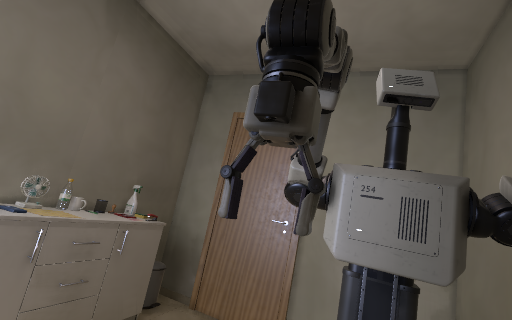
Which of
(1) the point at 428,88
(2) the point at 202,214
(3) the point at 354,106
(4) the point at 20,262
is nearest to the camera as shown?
(1) the point at 428,88

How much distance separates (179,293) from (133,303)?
0.738 meters

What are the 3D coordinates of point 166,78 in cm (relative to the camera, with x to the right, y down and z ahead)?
(-91.4, -83.2, 265.8)

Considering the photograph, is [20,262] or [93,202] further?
[93,202]

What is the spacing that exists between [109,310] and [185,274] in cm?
95.1

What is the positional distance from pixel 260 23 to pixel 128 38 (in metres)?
1.130

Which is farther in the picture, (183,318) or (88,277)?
(183,318)

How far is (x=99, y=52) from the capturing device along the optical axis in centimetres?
200.1

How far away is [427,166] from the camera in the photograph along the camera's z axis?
7.137 feet

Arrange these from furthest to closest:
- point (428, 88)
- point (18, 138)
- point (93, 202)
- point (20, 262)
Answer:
point (93, 202), point (18, 138), point (20, 262), point (428, 88)

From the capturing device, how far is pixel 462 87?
2.228m

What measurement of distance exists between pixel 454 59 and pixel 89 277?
320.1 cm

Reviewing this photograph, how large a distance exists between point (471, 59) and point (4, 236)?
332.8 centimetres

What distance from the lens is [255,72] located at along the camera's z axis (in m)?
3.018

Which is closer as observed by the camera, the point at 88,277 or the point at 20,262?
the point at 20,262

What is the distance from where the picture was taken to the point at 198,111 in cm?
319.6

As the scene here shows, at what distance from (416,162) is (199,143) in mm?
2232

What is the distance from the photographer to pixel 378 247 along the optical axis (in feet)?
2.135

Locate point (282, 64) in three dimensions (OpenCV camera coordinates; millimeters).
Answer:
(27, -97, 264)

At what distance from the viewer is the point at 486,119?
68.80 inches

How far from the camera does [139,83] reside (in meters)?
2.366

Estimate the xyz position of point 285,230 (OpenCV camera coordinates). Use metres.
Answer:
(0.275, 0.656, 2.423)

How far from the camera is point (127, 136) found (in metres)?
2.311
